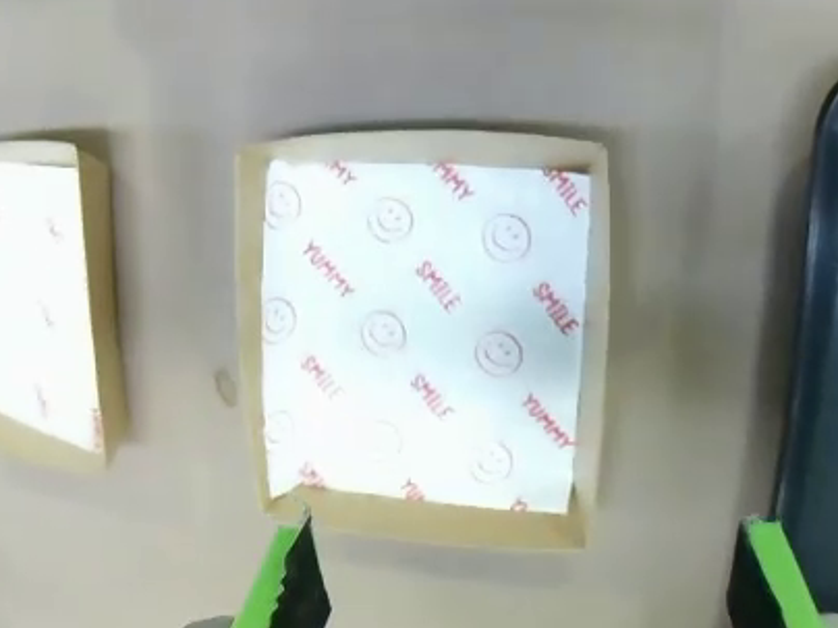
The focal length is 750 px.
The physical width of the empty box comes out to 5.5 inches.
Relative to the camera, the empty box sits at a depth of 11.2 inches.
